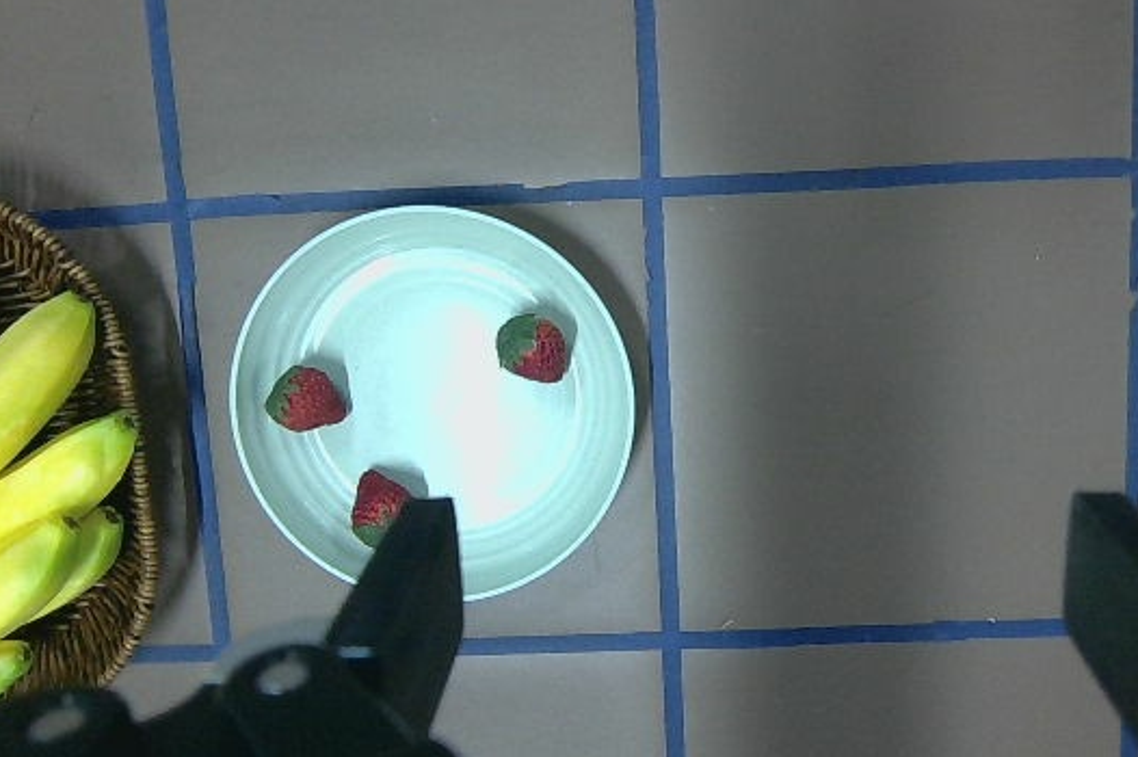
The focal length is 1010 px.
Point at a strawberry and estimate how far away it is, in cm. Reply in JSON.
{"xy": [303, 401], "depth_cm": 49.2}
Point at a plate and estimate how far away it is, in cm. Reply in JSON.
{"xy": [394, 303], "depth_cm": 50.7}
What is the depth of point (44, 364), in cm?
45.4
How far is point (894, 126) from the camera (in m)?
0.494
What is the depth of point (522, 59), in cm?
49.5
